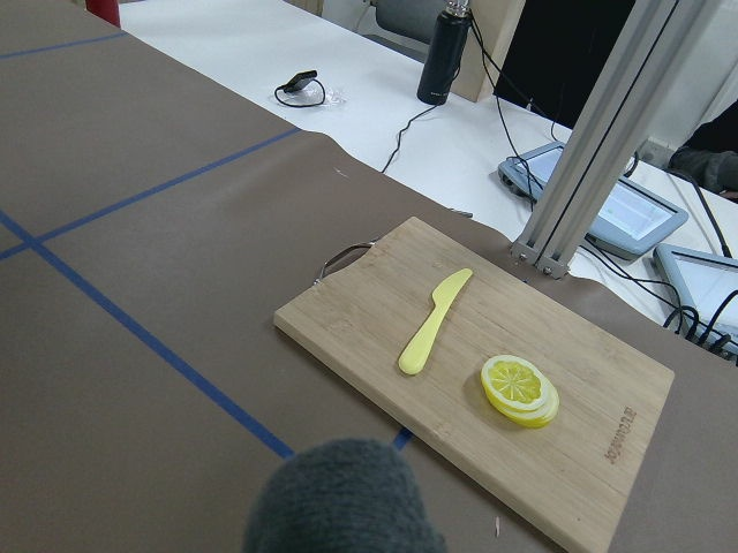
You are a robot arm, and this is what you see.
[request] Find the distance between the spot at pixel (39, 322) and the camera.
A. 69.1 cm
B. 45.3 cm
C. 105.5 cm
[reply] B. 45.3 cm
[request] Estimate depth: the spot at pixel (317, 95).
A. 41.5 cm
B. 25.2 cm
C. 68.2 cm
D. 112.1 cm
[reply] D. 112.1 cm
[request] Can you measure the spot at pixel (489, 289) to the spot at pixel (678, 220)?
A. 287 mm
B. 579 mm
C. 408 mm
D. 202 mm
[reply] B. 579 mm
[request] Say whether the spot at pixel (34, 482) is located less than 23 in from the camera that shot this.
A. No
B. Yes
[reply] B. Yes
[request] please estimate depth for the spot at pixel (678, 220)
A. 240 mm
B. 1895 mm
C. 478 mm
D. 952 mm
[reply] D. 952 mm
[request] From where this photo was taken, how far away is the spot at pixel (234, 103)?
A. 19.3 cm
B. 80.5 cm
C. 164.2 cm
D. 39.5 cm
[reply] B. 80.5 cm
